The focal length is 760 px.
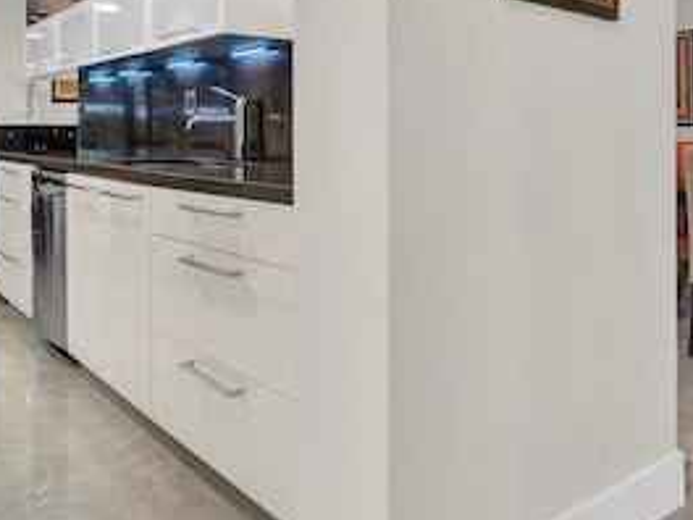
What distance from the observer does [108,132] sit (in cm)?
483

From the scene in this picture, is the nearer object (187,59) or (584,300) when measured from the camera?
(584,300)

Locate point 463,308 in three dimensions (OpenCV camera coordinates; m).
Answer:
(0.25, 0.10, 1.58)

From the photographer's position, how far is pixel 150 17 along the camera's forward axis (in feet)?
11.4

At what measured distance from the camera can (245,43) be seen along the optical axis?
326cm

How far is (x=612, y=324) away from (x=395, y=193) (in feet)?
2.64

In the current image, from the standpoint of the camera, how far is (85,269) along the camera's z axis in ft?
10.4

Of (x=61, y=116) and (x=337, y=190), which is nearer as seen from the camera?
(x=337, y=190)

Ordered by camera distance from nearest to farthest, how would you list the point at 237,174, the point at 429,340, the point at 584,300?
1. the point at 429,340
2. the point at 584,300
3. the point at 237,174

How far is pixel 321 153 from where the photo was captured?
5.23ft

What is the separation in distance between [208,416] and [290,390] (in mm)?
494

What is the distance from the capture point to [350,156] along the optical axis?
151 centimetres

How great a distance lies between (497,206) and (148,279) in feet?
4.54

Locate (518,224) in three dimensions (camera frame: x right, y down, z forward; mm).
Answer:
(385, -80, 1650)

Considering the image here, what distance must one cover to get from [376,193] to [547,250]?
0.50m

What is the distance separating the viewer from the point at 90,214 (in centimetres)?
306

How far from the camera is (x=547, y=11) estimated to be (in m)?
1.65

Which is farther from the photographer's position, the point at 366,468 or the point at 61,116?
the point at 61,116

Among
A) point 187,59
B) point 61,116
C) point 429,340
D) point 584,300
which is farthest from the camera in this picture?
point 61,116

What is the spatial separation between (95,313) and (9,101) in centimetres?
454

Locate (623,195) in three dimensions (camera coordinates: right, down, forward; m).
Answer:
(0.72, -0.17, 1.88)

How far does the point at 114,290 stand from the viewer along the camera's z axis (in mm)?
2903

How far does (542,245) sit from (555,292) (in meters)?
0.12
